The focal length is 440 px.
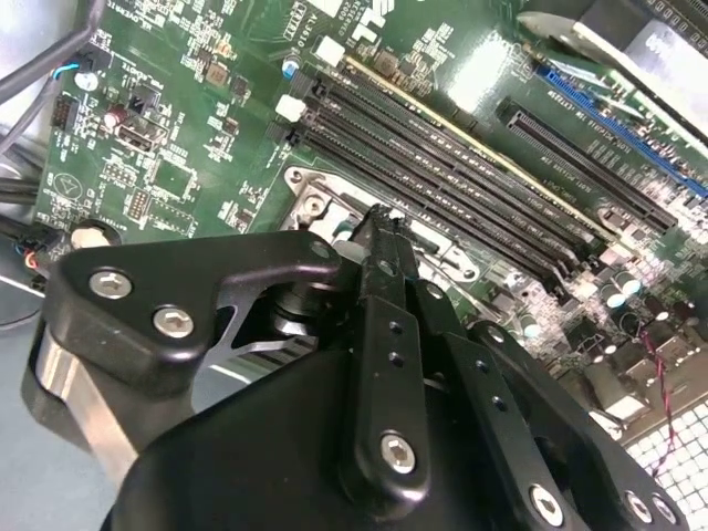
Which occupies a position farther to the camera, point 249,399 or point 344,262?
point 344,262

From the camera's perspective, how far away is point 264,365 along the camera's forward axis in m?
0.247

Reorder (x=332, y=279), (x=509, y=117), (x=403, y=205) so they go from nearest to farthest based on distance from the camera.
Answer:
(x=332, y=279)
(x=509, y=117)
(x=403, y=205)

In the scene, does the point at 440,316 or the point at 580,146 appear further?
the point at 580,146

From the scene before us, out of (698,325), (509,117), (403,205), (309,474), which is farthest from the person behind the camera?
(698,325)

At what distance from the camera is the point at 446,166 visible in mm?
179

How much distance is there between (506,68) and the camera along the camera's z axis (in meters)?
0.161

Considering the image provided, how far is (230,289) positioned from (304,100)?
0.096 m

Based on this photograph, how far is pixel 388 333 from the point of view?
8.9cm

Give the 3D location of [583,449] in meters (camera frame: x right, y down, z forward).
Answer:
(0.046, 0.037, 0.087)

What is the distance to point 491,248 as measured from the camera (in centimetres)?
20.1

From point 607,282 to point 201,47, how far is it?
0.681 feet

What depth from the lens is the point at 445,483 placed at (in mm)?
69

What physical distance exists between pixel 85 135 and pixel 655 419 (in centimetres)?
29.5

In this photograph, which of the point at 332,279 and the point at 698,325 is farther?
the point at 698,325

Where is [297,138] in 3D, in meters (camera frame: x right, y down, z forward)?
(-0.020, -0.047, 0.164)

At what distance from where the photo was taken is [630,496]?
0.254 ft

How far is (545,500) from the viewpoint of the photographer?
0.212 feet

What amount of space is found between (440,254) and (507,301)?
0.042m

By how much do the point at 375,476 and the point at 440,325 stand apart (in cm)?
5.5

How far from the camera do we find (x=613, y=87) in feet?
0.329

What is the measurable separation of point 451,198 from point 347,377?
0.125 meters

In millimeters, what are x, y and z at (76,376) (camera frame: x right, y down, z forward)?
(-43, 18, 68)
